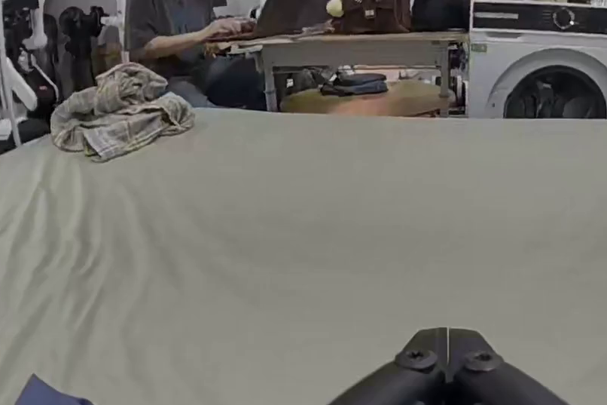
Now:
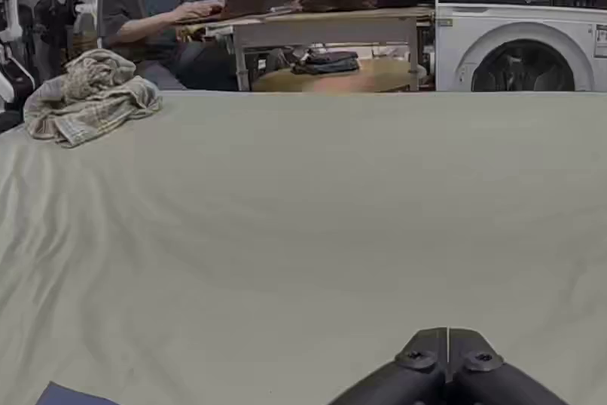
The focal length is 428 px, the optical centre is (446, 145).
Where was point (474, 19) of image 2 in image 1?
[508, 45]
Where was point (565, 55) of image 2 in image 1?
[598, 82]
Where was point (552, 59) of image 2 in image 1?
[583, 85]
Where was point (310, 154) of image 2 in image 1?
[355, 179]
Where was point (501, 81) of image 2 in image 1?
[530, 107]
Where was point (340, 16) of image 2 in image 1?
[371, 38]
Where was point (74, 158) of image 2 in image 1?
[105, 173]
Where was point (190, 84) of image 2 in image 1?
[217, 101]
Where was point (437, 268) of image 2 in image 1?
[501, 301]
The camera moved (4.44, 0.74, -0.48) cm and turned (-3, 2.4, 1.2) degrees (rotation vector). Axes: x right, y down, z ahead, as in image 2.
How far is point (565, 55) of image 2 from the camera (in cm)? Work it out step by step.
Match in image 1: (598, 82)
Lens distortion: too large to triangulate
Depth by eye: about 132.0 cm
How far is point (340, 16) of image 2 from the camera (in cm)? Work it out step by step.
Match in image 1: (371, 38)
Lens distortion: small
With the camera's turn undone = (371, 38) rotated by (3, -2.4, -1.2) degrees = (349, 15)
Parallax in x = 349 - 340 = 9 px, too small to triangulate
Depth by eye: about 132.6 cm
